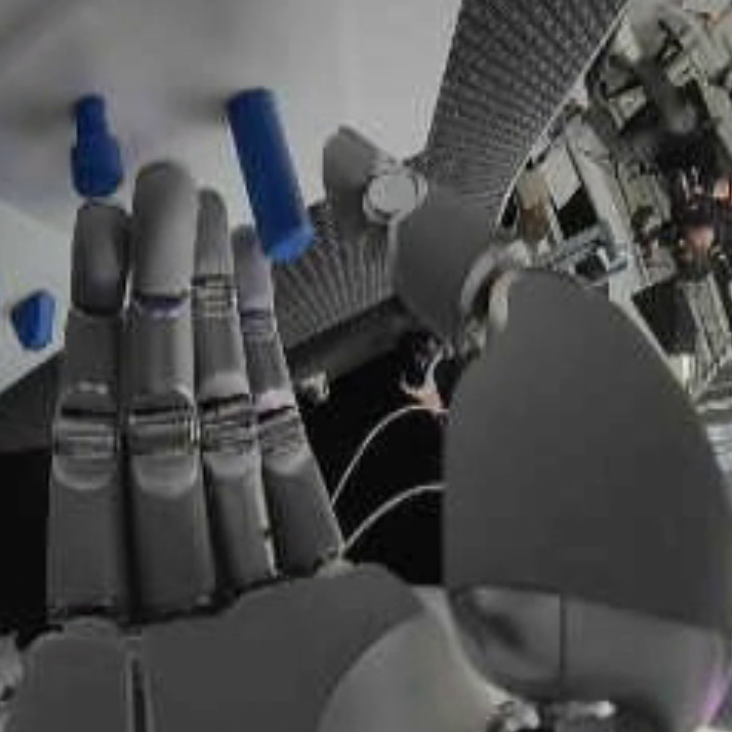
### How much distance separates the camera from the blue peg seen at (269, 173)?
(A) 1.0 inches
(B) 2.1 inches
(C) 8.6 inches
(D) 4.2 inches
(D) 4.2 inches

### Depth of point (195, 53) from the viewer?
(A) 3.5 inches
(B) 5.6 inches
(C) 2.2 inches
(A) 3.5 inches

### Camera distance of point (662, 26)?
(A) 341.4 inches
(B) 116.9 inches
(C) 199.8 inches
(D) 68.4 inches
(D) 68.4 inches

### Range to point (118, 53)?
(A) 3.0 inches
(B) 0.4 inches
(C) 1.6 inches
(D) 0.8 inches
(A) 3.0 inches

### Distance from camera: which is greater, point (536, 232) or point (675, 333)?
(A) point (536, 232)
(B) point (675, 333)
(B) point (675, 333)

### Looking at this photo, what's the depth of point (509, 47)?
(A) 12.8 inches
(B) 6.5 inches
(C) 25.2 inches
(B) 6.5 inches

### Estimate the camera's range to point (542, 75).
(A) 7.9 inches
(B) 13.8 inches
(A) 7.9 inches

### Can you estimate how far point (675, 333) is from the blue peg seen at (269, 173)?
(A) 57.9 inches
(B) 122.9 inches
(C) 39.8 inches
(D) 84.4 inches
(B) 122.9 inches

